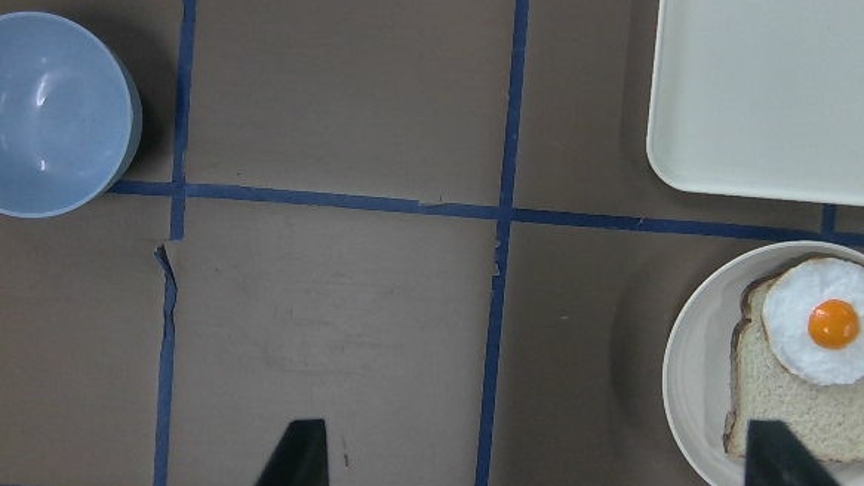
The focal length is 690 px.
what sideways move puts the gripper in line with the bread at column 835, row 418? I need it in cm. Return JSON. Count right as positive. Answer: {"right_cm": 24.4}
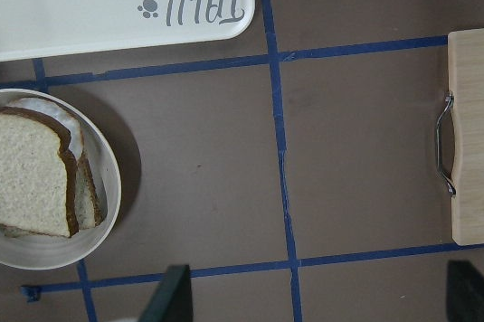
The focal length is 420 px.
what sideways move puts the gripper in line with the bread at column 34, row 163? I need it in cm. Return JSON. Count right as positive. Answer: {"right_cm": -25.8}
